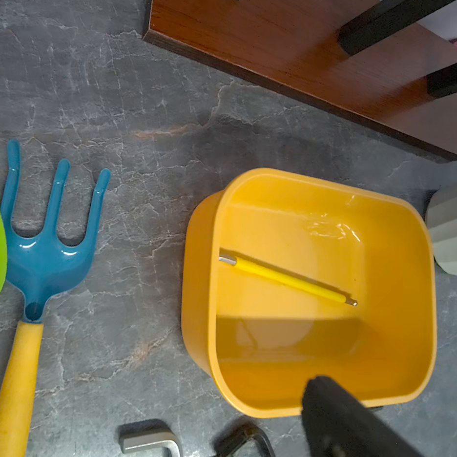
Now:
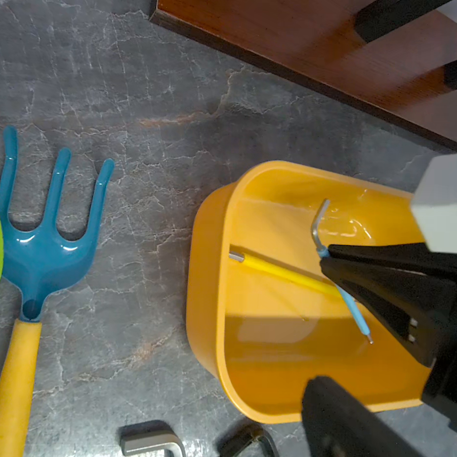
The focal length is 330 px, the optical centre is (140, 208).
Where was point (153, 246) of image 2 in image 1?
[149, 251]
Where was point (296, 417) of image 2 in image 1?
[288, 414]
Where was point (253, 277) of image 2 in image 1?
[246, 280]
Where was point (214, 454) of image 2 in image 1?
[210, 452]
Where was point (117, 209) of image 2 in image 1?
[114, 216]
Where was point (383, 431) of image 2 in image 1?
on the gripper
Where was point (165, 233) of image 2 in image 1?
[160, 238]
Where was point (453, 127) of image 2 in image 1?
[437, 134]
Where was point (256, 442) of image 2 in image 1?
[251, 441]
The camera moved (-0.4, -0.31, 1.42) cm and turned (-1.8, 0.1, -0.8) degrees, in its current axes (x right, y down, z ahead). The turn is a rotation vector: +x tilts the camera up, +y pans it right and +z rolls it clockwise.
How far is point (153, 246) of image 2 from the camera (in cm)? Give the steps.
Same point in image 1: (149, 251)
Lens distortion: small
With the camera's turn undone = (149, 251) rotated by (1.8, -0.1, 0.8) degrees = (148, 241)
Shift in x = 148 - 153 = -5 px, too small to triangulate
Estimated depth ≈ 26.0 cm
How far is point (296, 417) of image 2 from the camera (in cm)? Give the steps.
Same point in image 1: (288, 414)
Lens distortion: small, but non-square pixels can throw off triangulation
Estimated depth ≈ 21.8 cm
